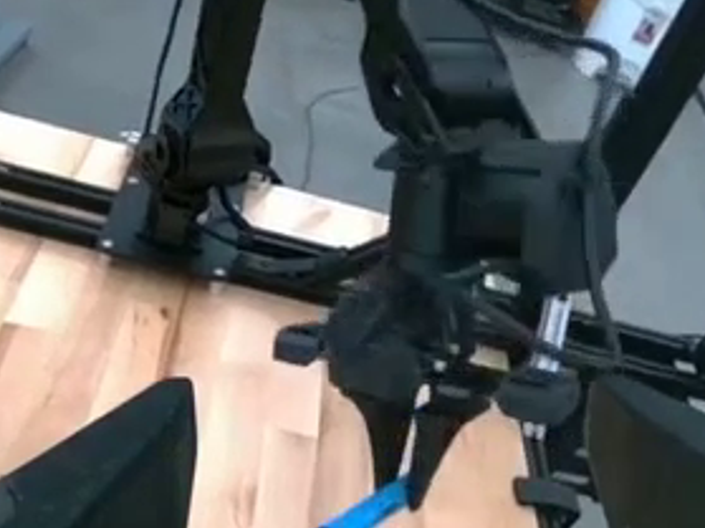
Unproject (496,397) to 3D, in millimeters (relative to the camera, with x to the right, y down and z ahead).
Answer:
(77, 72, 442)

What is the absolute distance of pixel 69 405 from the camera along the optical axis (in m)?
0.639

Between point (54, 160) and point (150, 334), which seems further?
point (54, 160)

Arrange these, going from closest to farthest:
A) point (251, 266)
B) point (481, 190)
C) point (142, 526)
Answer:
point (142, 526), point (481, 190), point (251, 266)

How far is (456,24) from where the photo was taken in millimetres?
470

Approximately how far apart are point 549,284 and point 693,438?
1.077ft

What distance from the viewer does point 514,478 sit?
0.730 metres

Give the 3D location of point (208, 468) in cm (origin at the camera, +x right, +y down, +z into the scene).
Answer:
(-11.3, 16.1, 63.7)

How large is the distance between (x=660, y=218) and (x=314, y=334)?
290.9cm

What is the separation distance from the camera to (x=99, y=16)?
303.5 centimetres

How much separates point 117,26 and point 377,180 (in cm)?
115.2

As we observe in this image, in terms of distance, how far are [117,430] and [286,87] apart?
3.061m

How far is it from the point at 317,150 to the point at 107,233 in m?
2.059

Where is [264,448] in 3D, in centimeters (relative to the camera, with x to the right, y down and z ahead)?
(-7.3, 15.2, 66.9)

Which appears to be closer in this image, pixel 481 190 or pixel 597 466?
pixel 597 466

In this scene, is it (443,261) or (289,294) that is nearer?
(443,261)

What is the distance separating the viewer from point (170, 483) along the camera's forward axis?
0.300 ft

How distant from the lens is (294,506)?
25.00 inches

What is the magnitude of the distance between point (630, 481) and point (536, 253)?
1.040ft

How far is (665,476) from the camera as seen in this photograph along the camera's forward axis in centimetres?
8.8

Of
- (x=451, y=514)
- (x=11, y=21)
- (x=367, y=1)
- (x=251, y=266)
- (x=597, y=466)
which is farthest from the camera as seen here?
(x=11, y=21)

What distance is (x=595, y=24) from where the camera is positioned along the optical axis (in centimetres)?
390.7

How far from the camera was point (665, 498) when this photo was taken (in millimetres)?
88
